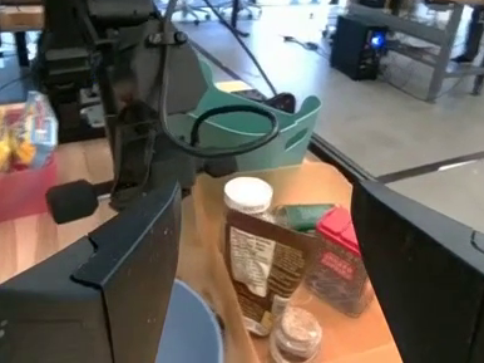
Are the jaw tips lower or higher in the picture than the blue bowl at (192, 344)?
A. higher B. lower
A
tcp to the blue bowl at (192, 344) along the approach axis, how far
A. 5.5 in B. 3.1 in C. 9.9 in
A
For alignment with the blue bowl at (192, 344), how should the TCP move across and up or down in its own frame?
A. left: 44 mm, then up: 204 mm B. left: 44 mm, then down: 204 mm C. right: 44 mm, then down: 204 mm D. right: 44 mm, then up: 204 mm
B
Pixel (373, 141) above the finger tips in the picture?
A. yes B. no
A
